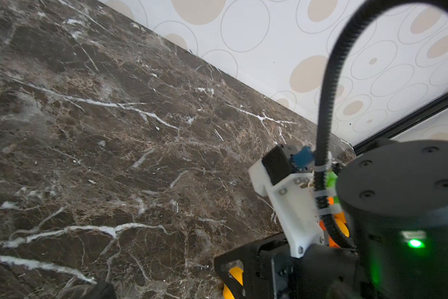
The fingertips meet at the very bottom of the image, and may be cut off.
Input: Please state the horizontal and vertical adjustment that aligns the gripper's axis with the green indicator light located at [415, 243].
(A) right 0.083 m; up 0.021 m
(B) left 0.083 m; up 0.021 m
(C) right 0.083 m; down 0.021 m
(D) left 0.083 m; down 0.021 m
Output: (A)
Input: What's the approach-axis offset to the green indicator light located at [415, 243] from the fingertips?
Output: 0.007 m
